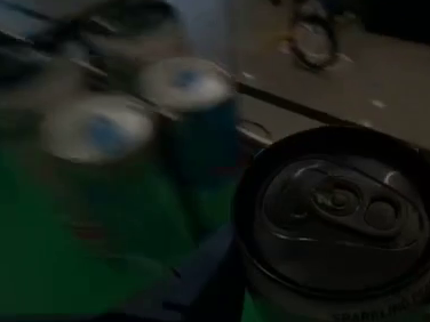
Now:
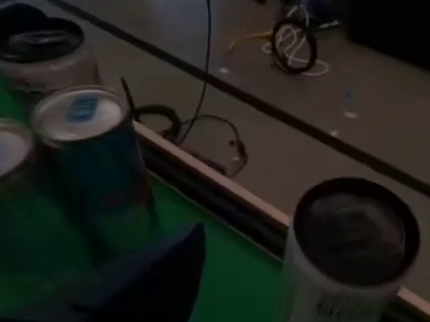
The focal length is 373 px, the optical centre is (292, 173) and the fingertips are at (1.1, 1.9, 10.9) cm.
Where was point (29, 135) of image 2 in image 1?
[145, 108]
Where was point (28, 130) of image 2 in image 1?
[142, 104]
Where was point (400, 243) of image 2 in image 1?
out of view
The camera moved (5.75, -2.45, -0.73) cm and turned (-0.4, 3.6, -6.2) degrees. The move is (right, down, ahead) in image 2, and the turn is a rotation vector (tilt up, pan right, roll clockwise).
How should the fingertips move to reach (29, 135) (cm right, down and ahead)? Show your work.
Match in image 1: (145, 108)
Lens distortion: small
Corrected for the turn = (145, 108) rotated by (0.4, -3.6, 6.2) degrees = (125, 86)
Parallax in x = 125 − 29 = 96 px
Pixels from centre = 125 − 292 = -167 px
Depth = (focal length × move right − pixels from centre × move ahead) ÷ parallax = (373 × 5.75 − (-167) × (-0.73)) ÷ 96 = (2144.75 − 121.91) ÷ 96 = 2022.84 ÷ 96 = 21.1 cm
Right of the camera ≈ -15.2 cm
Down from the camera ≈ -2.2 cm
Offset = (right, down, depth) − fingertips = (-15.2, -2.2, 21.1) − (1.1, 1.9, 10.9) = (-16.3, -4.1, 10.2) cm
Would the fingertips close on that exact spot? no
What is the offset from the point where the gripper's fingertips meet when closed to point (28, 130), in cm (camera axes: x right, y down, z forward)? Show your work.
Match in image 1: (142, 104)
Lens distortion: small
Corrected for the turn = (142, 104) rotated by (0.4, -3.6, 6.2) degrees = (123, 82)
Parallax in x = 123 − 28 = 95 px
Pixels from centre = 123 − 292 = -169 px
Depth = (focal length × move right − pixels from centre × move ahead) ÷ parallax = (373 × 5.75 − (-169) × (-0.73)) ÷ 95 = (2144.75 − 123.37) ÷ 95 = 2021.38 ÷ 95 = 21.3 cm
Right of the camera ≈ -15.3 cm
Down from the camera ≈ -2.5 cm
Offset = (right, down, depth) − fingertips = (-15.3, -2.5, 21.3) − (1.1, 1.9, 10.9) = (-16.4, -4.4, 10.4) cm
Would the fingertips close on that exact spot? no
